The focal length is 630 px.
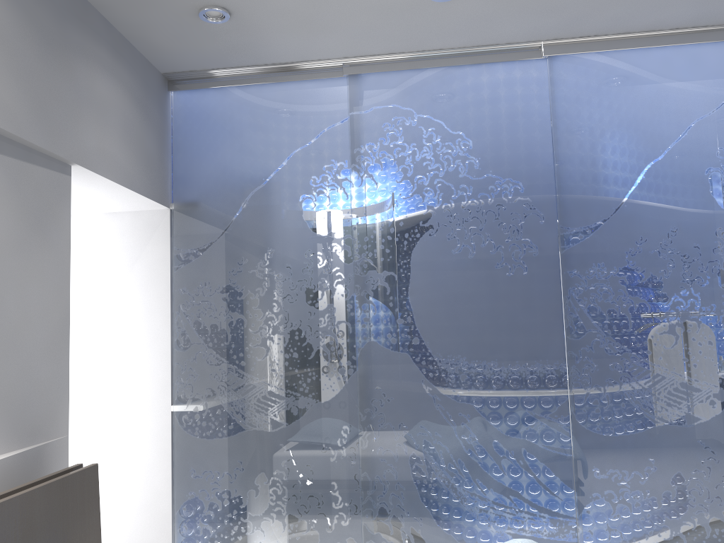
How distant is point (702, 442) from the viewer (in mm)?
3035

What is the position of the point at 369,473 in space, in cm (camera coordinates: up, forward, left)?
(-104, 324, -4)

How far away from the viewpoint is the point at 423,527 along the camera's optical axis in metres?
3.18

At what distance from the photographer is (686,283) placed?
3.11 meters

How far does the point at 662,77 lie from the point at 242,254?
2.39 meters

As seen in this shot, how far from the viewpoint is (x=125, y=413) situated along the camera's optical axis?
11.4 ft

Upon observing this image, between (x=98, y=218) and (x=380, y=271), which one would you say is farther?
(x=98, y=218)

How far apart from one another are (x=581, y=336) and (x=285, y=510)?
70.1 inches

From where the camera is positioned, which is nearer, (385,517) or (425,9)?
(425,9)

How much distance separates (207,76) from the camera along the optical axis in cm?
357

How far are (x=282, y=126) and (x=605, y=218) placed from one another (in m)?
1.79

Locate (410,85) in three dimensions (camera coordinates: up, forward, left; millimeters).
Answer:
(1006, 3398, -262)

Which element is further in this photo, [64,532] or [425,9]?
[425,9]

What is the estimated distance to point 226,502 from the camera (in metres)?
3.35

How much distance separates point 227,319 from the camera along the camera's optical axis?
3433 millimetres

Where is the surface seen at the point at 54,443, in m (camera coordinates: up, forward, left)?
(-0.66, 2.39, 1.17)

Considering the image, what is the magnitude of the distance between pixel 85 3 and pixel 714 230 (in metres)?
3.12

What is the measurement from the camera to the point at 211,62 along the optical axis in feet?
11.2

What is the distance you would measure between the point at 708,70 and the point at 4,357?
3427mm

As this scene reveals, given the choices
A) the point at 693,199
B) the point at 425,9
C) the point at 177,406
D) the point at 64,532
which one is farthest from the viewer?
the point at 177,406

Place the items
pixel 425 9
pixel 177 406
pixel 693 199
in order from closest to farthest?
1. pixel 425 9
2. pixel 693 199
3. pixel 177 406

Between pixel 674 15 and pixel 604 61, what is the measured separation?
37 centimetres

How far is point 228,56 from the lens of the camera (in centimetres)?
333
